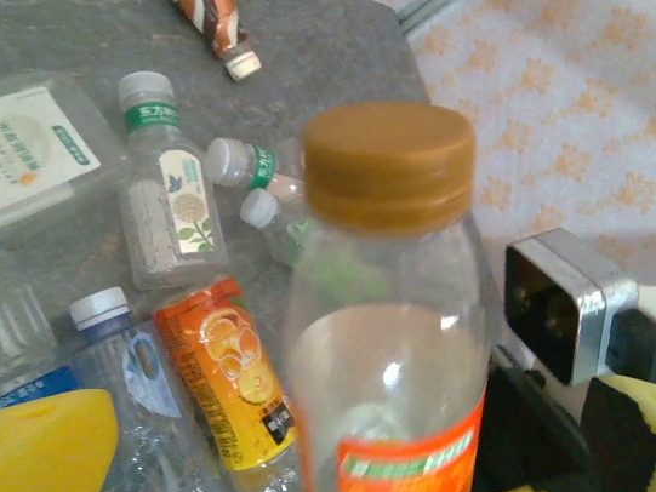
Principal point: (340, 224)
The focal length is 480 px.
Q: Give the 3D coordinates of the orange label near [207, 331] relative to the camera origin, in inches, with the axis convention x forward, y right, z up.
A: (12.4, -3.5, -2.8)
